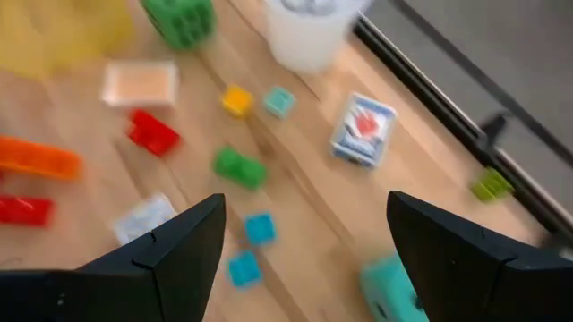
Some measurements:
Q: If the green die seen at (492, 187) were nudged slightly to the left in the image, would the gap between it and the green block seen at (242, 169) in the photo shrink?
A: Yes
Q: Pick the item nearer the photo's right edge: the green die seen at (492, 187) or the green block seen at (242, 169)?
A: The green die
